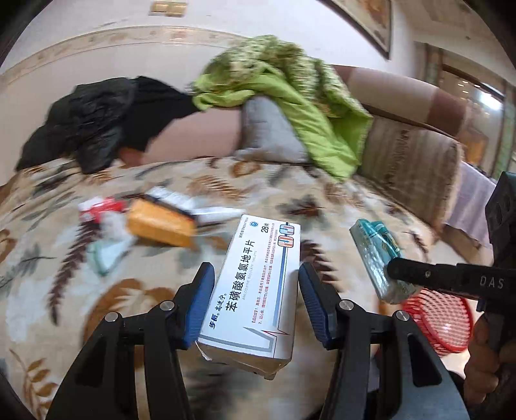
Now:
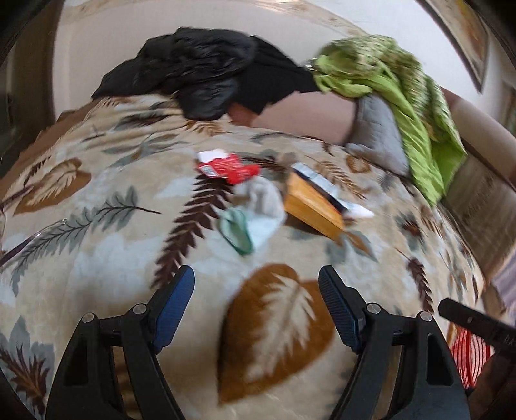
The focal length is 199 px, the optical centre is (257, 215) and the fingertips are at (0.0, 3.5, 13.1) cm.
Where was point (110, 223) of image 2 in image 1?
[25, 271]
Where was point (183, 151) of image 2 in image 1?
[73, 205]
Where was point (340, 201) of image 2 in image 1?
[195, 209]
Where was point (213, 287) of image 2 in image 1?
[81, 304]
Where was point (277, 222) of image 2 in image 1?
[124, 244]
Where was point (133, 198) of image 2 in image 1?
[37, 251]
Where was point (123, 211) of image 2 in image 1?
[32, 261]
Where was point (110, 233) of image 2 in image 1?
[26, 278]
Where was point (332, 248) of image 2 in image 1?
[184, 256]
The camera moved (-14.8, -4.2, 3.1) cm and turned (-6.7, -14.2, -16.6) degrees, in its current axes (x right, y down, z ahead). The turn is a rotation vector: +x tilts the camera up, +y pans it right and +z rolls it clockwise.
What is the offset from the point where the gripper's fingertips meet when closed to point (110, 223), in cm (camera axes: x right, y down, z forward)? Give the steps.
Same point in image 1: (25, 271)
Lens distortion: too large to triangulate
Depth ≈ 18.0 cm
Right of the camera ≈ -16.6 cm
Down from the camera ≈ 0.9 cm
From the fingertips = (right, down, depth) - fingertips = (-16.6, 0.9, 18.0) - (0.0, 3.5, 13.1) = (-16.6, -2.6, 4.9) cm
Between the fingers? no
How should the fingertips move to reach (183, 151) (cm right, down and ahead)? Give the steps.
Same point in image 1: (73, 205)
Lens distortion: too large to triangulate
Depth ≈ 30.1 cm
Right of the camera ≈ -12.2 cm
Down from the camera ≈ -10.6 cm
From the fingertips = (right, down, depth) - fingertips = (-12.2, -10.6, 30.1) - (0.0, 3.5, 13.1) = (-12.2, -14.1, 17.0) cm
Between the fingers? no
